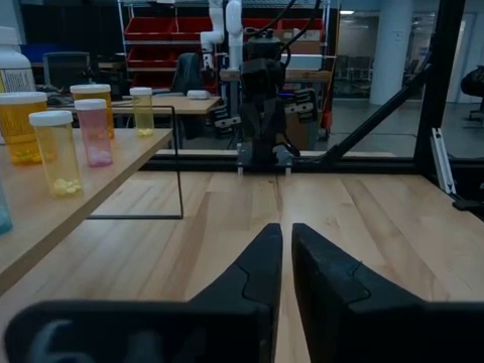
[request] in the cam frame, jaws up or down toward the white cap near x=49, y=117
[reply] Up.
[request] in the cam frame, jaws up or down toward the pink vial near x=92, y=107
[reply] Up.
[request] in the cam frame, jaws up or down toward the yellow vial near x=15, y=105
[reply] Up.
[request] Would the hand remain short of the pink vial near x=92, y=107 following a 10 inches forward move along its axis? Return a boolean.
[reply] False
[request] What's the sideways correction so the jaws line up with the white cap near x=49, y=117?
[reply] Left 6.2 inches.
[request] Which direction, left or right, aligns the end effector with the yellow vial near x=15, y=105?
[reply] Left.
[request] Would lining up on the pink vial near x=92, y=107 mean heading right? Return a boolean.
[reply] False
